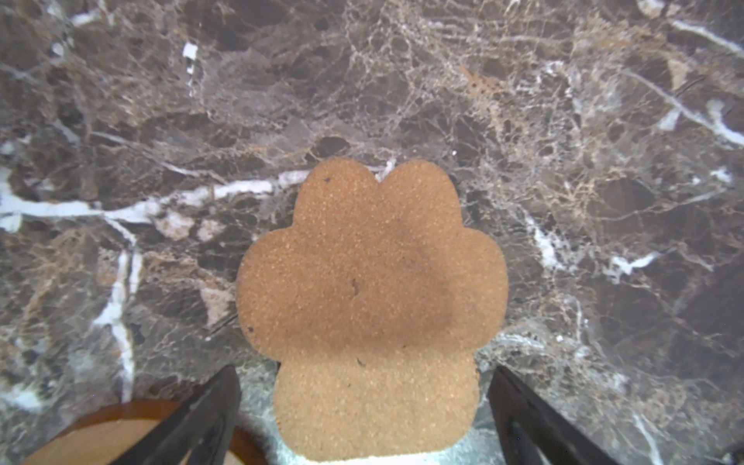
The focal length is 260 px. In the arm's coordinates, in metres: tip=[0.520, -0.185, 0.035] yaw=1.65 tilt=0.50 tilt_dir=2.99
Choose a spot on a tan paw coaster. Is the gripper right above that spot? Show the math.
Tan paw coaster: at (373, 289)
Going straight down, the gripper lands at: (355, 360)
Gap right in the picture ≈ 0.008 m
Gap up in the picture ≈ 0.028 m
Picture right, in the arm's axes = (cos(yaw), sin(yaw)) = (cos(1.65), sin(1.65)) = (-0.079, 0.997)
Picture up, in the arm's axes = (-sin(yaw), cos(yaw)) = (-0.997, -0.079)
Move = gap right × picture right + gap up × picture up = 0.008 × (-0.079, 0.997) + 0.028 × (-0.997, -0.079) = (-0.029, 0.006) m
New position = tip + move = (0.520, -0.185) + (-0.029, 0.006) = (0.491, -0.179) m
Length of the move = √((-0.029)² + 0.006²) = 0.030 m
Lined up (within 0.02 m)? 0.030 ≥ 0.02, so no
